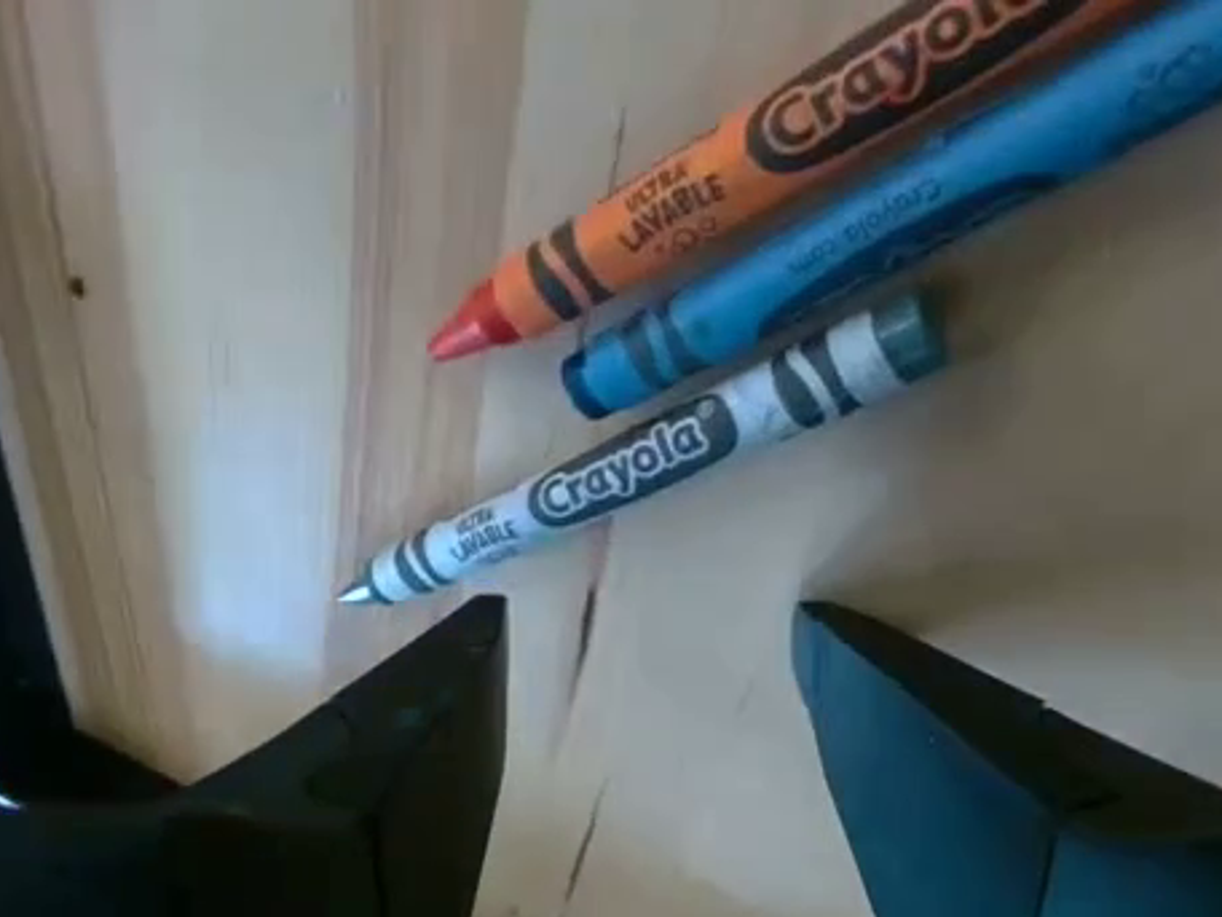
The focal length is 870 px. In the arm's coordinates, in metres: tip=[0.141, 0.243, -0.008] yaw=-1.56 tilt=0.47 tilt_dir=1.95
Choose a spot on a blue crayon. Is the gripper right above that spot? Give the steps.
Blue crayon: at (1209, 49)
Where the gripper would land: (682, 625)
Error right in the picture ~ 0.039 m
Error up in the picture ~ 0.068 m
Picture right, in the arm's axes = (cos(yaw), sin(yaw)) = (cos(-1.56), sin(-1.56)) = (0.011, -1.000)
Picture up, in the arm's axes = (-sin(yaw), cos(yaw)) = (1.000, 0.011)
Move = error right * picture right + error up * picture up = 0.039 * (0.011, -1.000) + 0.068 * (1.000, 0.011) = (0.068, -0.038) m
Target = tip + move = (0.141, 0.243) + (0.068, -0.038) = (0.209, 0.205) m
Distance to move = sqrt(0.068**2 + (-0.038)**2) = 0.078 m
Lined up (within 0.02 m)? 0.078 >= 0.02, so no
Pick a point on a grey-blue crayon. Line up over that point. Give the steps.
Grey-blue crayon: at (874, 352)
Where the gripper would land: (682, 625)
Error right in the picture ~ 0.019 m
Error up in the picture ~ 0.042 m
Picture right, in the arm's axes = (cos(yaw), sin(yaw)) = (cos(-1.56), sin(-1.56)) = (0.011, -1.000)
Picture up, in the arm's axes = (-sin(yaw), cos(yaw)) = (1.000, 0.011)
Move = error right * picture right + error up * picture up = 0.019 * (0.011, -1.000) + 0.042 * (1.000, 0.011) = (0.042, -0.019) m
Target = tip + move = (0.141, 0.243) + (0.042, -0.019) = (0.183, 0.224) m
Distance to move = sqrt(0.042**2 + (-0.019)**2) = 0.046 m
Lined up already (within 0.02 m)? 0.046 >= 0.02, so no
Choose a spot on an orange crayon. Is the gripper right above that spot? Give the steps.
Orange crayon: at (947, 52)
Where the gripper would land: (682, 625)
Error right in the picture ~ 0.021 m
Error up in the picture ~ 0.067 m
Picture right, in the arm's axes = (cos(yaw), sin(yaw)) = (cos(-1.56), sin(-1.56)) = (0.011, -1.000)
Picture up, in the arm's axes = (-sin(yaw), cos(yaw)) = (1.000, 0.011)
Move = error right * picture right + error up * picture up = 0.021 * (0.011, -1.000) + 0.067 * (1.000, 0.011) = (0.067, -0.020) m
Target = tip + move = (0.141, 0.243) + (0.067, -0.020) = (0.208, 0.223) m
Distance to move = sqrt(0.067**2 + (-0.020)**2) = 0.070 m
Lined up (within 0.02 m)? 0.070 >= 0.02, so no
